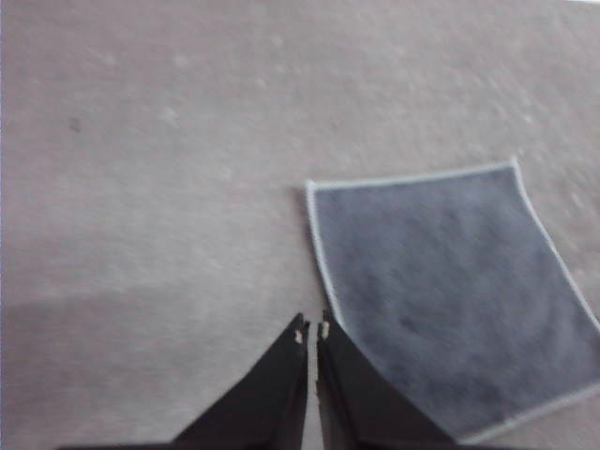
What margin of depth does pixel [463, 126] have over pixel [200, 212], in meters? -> 0.150
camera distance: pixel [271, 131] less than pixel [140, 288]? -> nope
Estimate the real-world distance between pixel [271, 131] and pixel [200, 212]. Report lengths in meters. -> 0.116
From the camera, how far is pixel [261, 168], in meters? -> 0.388
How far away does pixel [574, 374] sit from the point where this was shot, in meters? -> 0.363
